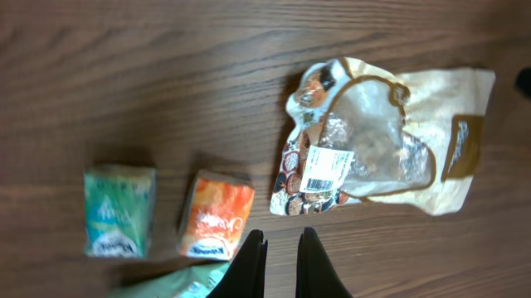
- Determine the vector, in m, from the camera's origin to the orange packet, with components along x right, y up, z backward.
= (-0.038, -0.038, -0.227)
- Hey, could you tell me where the barcode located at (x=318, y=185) sits relative to the gripper camera? Give me x, y, z in m, with the axes defined as x right, y up, z backward.
= (0.046, -0.032, -0.245)
- camera frame is x right, y up, z backward. where is the white sticker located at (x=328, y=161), in m?
= (0.055, -0.011, -0.239)
